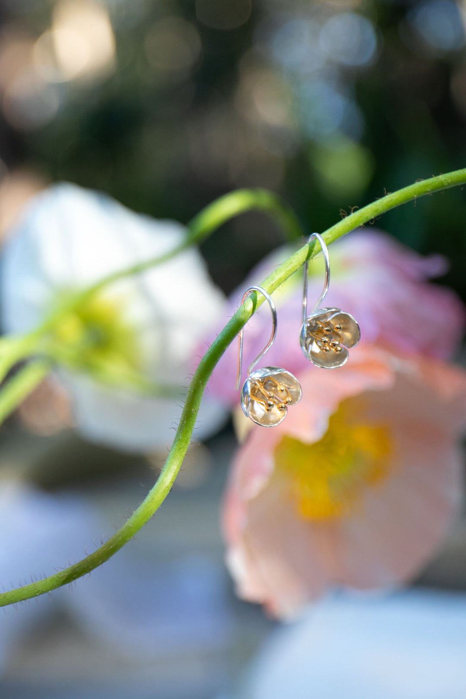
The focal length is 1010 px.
(1) Set the gripper width for the silver flower earring seen at (266, 382): how wide is it? (Unit: centimeters) A rough figure will do. Number only.
Solution: 1
